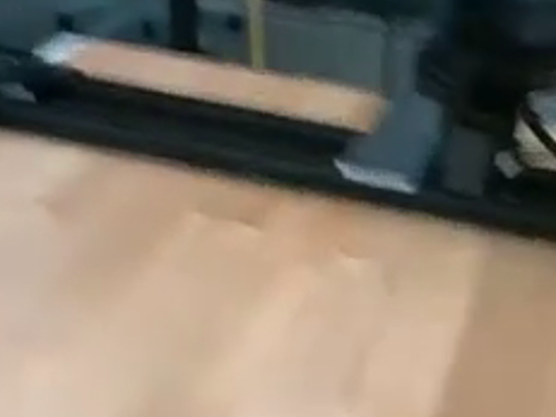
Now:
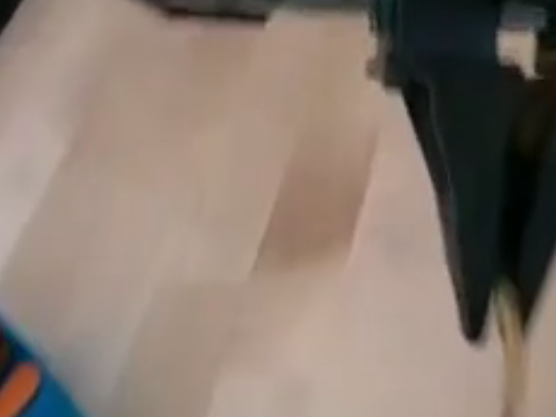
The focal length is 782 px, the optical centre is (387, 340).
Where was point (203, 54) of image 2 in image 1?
[71, 278]
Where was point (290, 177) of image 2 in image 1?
out of view
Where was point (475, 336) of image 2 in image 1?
out of view
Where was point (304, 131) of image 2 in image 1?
[151, 389]
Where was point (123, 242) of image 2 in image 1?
out of view
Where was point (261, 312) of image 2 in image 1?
out of view
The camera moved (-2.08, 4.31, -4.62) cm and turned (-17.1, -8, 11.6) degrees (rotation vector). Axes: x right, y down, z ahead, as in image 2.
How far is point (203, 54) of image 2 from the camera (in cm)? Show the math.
In image 1: (71, 278)
Lens distortion: small
Without the rotation = (71, 278) rotated by (17.1, 8, -11.6) degrees = (148, 97)
Parallax in x = 148 - 203 = -55 px
Pixels from centre = 148 - 387 = -239 px
Depth = (focal length * move right - pixels from centre * move ahead) / parallax = (782 * (-2.08) - (-239) * (-4.62)) / (-55) = (-1626.56 - 1104.18) / (-55) = -2730.74 / (-55) = 49.6 cm
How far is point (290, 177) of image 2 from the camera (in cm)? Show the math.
In image 1: out of view, so can't triangulate
Depth by eye ~ 42.1 cm
